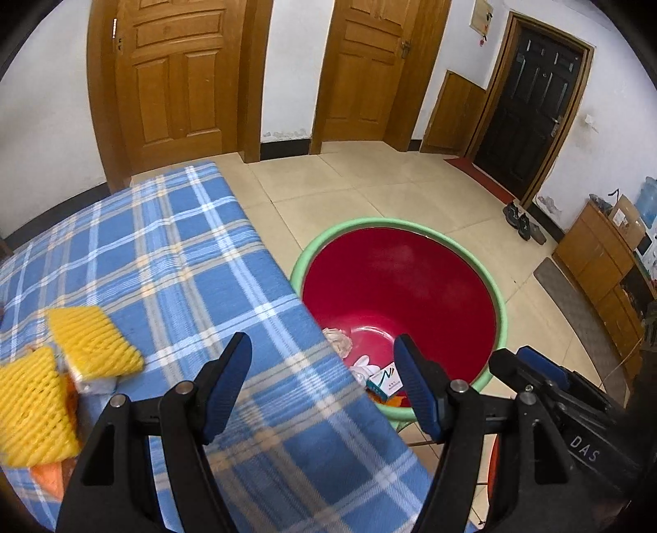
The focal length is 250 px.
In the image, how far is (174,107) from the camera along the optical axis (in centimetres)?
107.5

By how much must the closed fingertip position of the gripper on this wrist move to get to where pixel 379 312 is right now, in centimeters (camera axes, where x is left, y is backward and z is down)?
(-10.1, -33.0, 4.2)

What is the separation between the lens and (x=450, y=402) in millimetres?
66

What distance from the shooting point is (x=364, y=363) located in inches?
17.04

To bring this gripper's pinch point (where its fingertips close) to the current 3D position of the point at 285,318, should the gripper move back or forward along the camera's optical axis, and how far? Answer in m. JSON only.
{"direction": "forward", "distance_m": 0.058}

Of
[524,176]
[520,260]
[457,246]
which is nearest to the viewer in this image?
[457,246]

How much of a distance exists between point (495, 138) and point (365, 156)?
1630 mm

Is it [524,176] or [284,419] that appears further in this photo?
[524,176]

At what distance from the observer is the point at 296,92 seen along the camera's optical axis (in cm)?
121.4

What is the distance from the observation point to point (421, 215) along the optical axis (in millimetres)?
1347

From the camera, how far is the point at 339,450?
132mm

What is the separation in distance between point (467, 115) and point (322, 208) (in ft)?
6.722

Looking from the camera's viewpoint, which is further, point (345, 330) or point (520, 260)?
point (520, 260)

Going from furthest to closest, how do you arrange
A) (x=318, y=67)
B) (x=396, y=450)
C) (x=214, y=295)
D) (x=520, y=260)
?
(x=520, y=260)
(x=318, y=67)
(x=214, y=295)
(x=396, y=450)

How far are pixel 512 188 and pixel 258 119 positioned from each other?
2.461m

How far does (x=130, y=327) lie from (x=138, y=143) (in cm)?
161.4

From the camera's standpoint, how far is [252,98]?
1.119 m

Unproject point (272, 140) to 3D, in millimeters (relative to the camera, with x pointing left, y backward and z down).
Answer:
(332, -1406, -820)

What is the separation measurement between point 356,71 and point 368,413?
2032 mm

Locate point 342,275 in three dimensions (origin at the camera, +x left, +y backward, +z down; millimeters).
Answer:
(-24, -358, 6)

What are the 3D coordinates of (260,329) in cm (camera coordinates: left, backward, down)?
(4.8, -17.9, 4.3)

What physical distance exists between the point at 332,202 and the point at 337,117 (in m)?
0.933

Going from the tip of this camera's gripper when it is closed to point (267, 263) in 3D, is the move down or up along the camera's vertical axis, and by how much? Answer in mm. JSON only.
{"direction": "up", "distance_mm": 42}

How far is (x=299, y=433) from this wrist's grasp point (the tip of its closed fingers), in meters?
0.071

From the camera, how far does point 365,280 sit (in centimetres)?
39.1

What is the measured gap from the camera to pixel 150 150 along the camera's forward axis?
1.177 m
